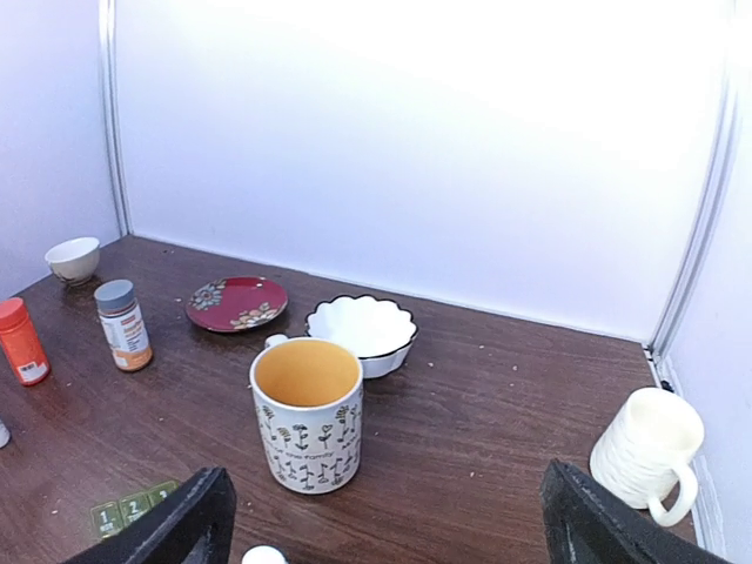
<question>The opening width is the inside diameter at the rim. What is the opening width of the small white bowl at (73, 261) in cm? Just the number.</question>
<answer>11</answer>
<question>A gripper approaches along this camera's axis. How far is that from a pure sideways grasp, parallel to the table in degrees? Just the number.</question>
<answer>28</answer>
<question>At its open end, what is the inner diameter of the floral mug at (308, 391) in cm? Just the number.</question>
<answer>8</answer>
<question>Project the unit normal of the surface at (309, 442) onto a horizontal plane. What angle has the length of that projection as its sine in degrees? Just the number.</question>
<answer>89</answer>
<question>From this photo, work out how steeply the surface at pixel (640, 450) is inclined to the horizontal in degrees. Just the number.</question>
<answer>83</answer>
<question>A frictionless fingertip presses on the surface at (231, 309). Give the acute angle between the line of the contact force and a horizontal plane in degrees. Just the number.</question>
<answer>89</answer>
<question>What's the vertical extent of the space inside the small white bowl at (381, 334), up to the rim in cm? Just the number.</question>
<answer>3</answer>
